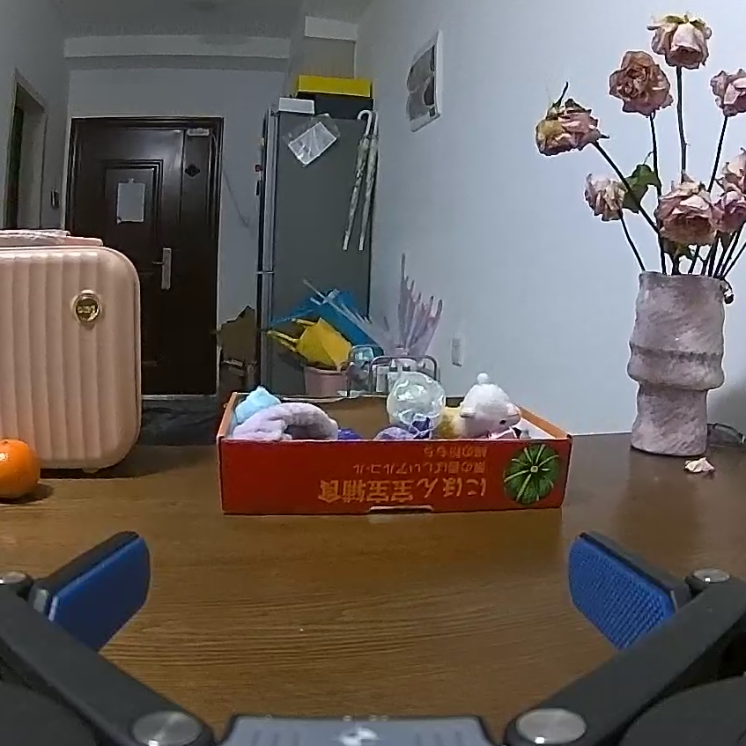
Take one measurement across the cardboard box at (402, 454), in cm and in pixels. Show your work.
Real size ~ 32.4 cm
Edge pixels: (218, 454), (570, 454)
Apparent size = 570 - 218 = 352 px
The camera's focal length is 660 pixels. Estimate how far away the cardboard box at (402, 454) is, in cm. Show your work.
Depth = focal length * real size / apparent size = 660 * 32.4 / 352 = 60.8 cm
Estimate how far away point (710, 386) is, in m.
0.778
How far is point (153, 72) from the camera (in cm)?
446.1
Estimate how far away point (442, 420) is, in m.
0.730
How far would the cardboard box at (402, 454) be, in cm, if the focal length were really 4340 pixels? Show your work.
Depth = focal length * real size / apparent size = 4340 * 32.4 / 352 = 399.5 cm
